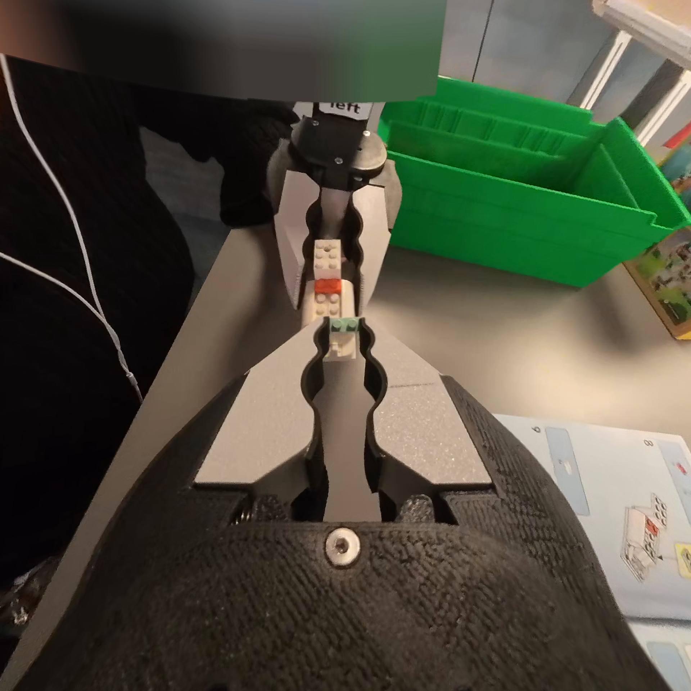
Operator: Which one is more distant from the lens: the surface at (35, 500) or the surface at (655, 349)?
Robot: surface at (655, 349)
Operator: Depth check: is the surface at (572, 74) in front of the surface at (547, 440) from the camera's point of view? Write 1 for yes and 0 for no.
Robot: 0
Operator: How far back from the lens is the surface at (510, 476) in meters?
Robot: 0.065
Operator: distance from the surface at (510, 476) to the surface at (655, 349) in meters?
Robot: 0.385
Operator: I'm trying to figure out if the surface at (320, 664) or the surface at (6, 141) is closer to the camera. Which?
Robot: surface at (320, 664)
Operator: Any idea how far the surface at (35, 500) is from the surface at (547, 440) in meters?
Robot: 0.371
